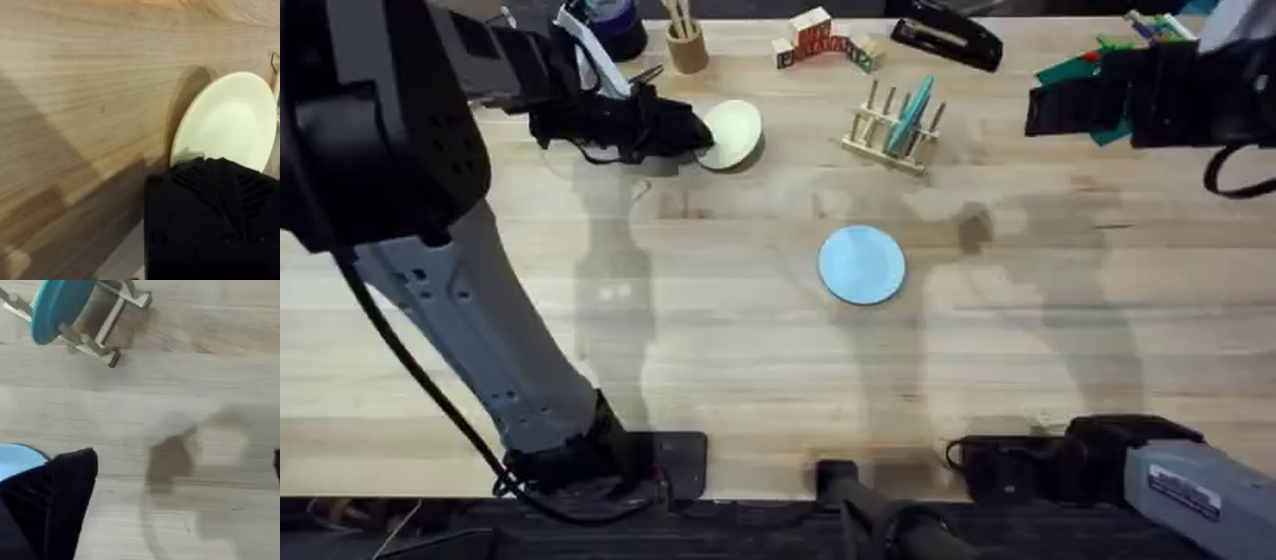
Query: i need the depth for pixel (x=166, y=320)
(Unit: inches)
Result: 16.1 inches
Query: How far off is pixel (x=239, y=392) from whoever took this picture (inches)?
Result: 15.4 inches
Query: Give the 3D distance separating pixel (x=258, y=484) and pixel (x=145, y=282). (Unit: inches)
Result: 9.4 inches
